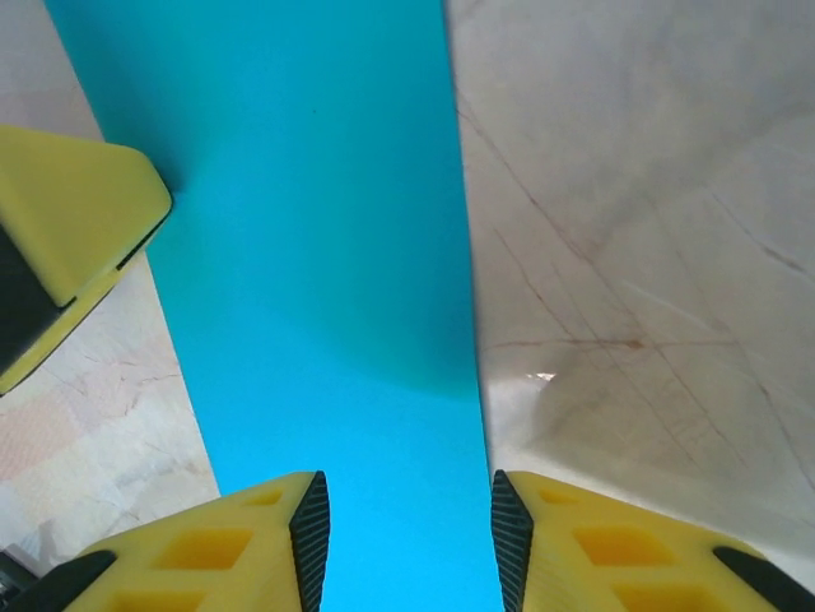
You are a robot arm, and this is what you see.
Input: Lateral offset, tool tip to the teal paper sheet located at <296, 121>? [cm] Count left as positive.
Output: +2.2
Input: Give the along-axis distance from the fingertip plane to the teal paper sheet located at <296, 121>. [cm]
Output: 3.6
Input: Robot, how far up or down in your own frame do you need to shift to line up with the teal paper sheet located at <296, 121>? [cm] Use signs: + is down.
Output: -6.2
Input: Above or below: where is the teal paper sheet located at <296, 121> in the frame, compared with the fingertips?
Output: above
